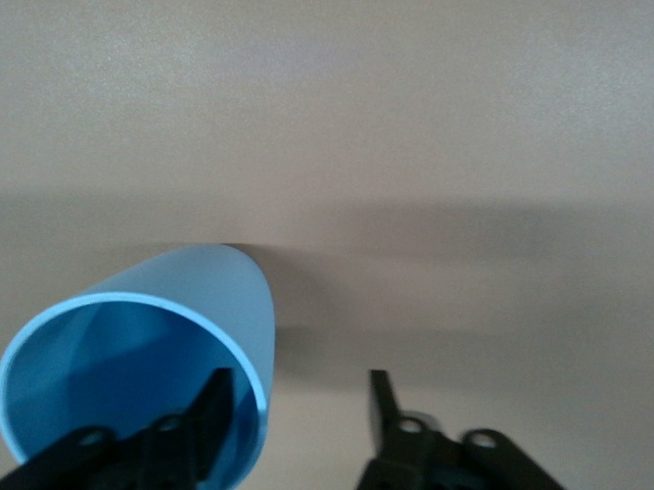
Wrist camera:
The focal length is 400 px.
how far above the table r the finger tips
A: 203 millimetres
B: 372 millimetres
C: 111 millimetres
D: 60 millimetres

D

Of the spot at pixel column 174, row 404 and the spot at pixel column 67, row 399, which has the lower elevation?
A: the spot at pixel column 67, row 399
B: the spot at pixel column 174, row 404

B

